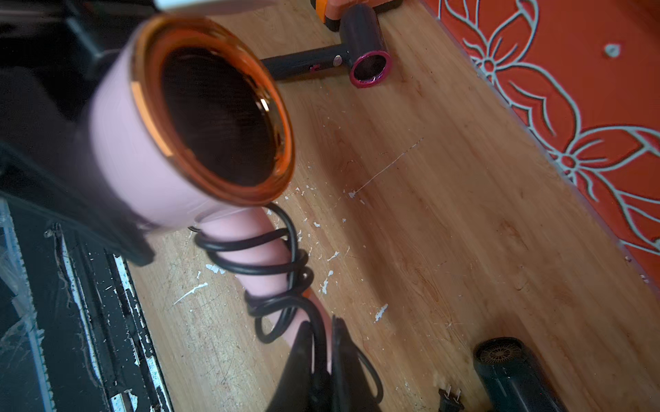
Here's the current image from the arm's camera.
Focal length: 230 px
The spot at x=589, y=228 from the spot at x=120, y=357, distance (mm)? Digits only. 757
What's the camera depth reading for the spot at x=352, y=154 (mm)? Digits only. 408
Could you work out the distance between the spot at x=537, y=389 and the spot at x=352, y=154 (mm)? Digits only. 375
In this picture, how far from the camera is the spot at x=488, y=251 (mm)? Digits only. 378
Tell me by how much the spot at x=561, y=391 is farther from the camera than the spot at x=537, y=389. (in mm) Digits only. 57
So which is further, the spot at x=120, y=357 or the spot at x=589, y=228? spot at x=589, y=228
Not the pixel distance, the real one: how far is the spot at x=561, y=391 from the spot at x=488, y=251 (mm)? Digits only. 196
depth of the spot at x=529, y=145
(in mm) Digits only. 439
